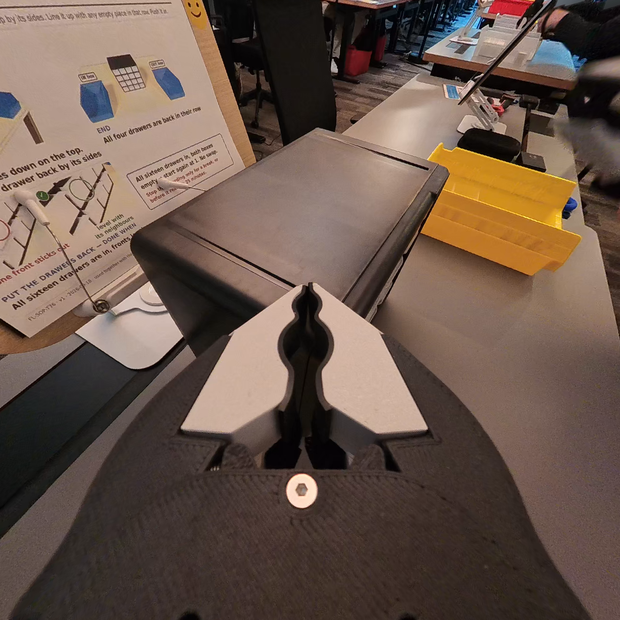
How far into the scene is the point at (398,419), counting from the camera in meters? Round it.

0.07

Depth reading at the point at (269,73) in meters? Round it.

0.74

How much distance separates the camera from the point at (583,195) in meters? Round it.

2.14

Which is farther away in this picture, the point at (531,109) or the point at (240,10)?

point at (240,10)

camera to the point at (572,312) distance pls
(Unit: meters) Round it.

0.46

